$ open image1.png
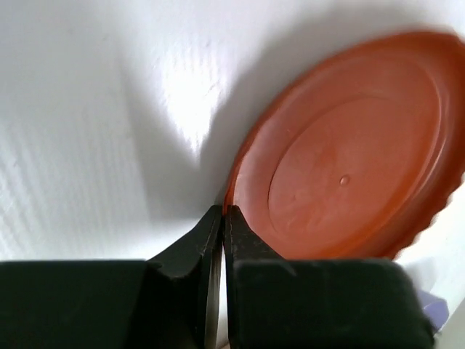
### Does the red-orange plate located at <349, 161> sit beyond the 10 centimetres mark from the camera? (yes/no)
Yes

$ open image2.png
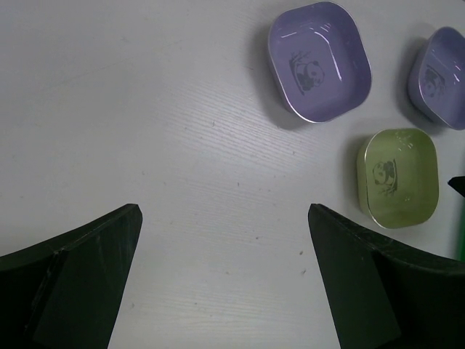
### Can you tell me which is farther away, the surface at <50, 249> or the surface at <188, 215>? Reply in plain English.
I think the surface at <188, 215>.

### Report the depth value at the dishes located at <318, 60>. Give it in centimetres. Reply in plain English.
I'd estimate 39.0 centimetres.

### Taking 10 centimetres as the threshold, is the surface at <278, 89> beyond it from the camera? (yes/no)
Yes

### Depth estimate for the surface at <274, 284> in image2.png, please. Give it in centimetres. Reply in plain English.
37.2 centimetres from the camera.

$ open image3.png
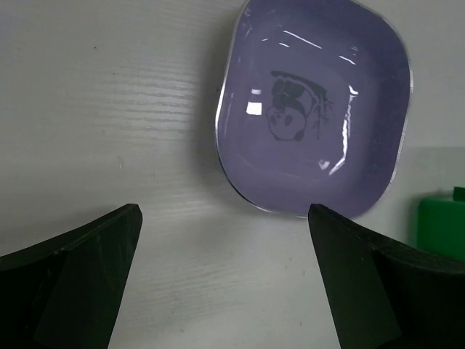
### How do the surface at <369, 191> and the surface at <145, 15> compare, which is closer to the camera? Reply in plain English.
Going with the surface at <145, 15>.

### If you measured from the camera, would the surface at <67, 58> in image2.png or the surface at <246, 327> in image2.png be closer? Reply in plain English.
The surface at <67, 58> in image2.png is closest.

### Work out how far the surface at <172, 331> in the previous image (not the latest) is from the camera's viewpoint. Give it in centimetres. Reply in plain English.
Around 32.7 centimetres.

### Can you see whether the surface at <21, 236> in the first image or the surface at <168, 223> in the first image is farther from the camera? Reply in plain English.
The surface at <168, 223> in the first image lies farther out.

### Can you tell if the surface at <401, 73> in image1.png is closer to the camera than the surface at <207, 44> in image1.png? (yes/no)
No

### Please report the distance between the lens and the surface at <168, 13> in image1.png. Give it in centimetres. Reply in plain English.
Maybe 9.7 centimetres.

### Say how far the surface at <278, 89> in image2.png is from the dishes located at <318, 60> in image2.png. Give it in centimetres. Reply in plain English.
About 8.8 centimetres apart.

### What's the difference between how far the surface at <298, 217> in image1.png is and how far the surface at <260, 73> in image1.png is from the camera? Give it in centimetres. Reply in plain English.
The gap is 4.5 centimetres.

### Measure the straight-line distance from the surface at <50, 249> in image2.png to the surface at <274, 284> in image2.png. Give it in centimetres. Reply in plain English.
About 32.8 centimetres, straight-line.

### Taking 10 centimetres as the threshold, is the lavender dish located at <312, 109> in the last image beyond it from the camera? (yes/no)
Yes

